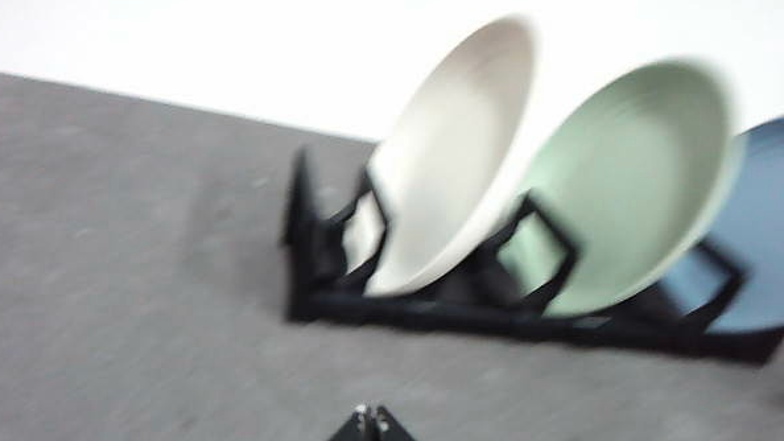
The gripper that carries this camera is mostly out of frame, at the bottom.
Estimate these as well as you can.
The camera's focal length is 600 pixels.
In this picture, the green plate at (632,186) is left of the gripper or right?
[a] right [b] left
a
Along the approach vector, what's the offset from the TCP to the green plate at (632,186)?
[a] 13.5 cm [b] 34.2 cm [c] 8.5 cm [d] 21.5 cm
b
